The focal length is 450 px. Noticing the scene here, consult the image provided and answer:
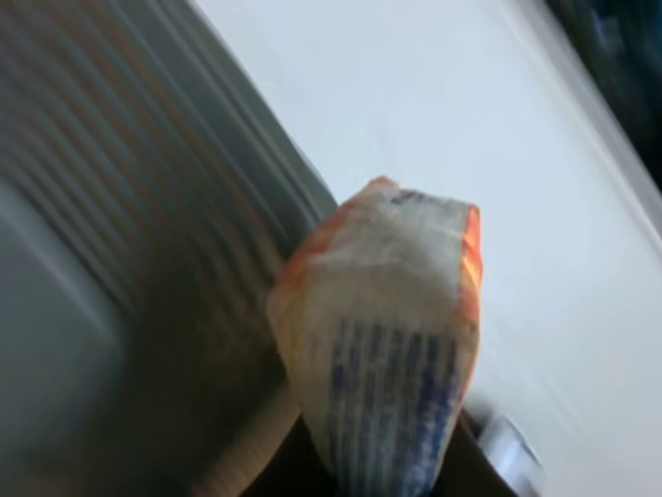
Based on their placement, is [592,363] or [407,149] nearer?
[407,149]

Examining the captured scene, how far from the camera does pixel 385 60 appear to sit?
0.477 meters

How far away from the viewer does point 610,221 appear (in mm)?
457

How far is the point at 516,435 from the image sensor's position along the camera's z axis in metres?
0.622

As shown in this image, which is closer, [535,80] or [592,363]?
[535,80]

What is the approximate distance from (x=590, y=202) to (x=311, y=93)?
1.117 feet

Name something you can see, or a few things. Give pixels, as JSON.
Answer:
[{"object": "orange-and-white packet", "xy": [385, 318]}]

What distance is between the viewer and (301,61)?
0.524 metres

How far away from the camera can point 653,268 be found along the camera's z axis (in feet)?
1.513

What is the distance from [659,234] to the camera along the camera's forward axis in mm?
451

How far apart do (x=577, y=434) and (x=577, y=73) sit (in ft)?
1.669

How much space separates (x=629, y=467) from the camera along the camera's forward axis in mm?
618

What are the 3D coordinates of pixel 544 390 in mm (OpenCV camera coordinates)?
(305, 202, 614)

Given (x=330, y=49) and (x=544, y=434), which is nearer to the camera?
(x=330, y=49)

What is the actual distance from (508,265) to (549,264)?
4.8cm

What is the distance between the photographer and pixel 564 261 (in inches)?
19.74

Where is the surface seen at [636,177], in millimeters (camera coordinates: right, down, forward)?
(319, -74, 439)

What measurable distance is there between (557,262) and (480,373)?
227 millimetres
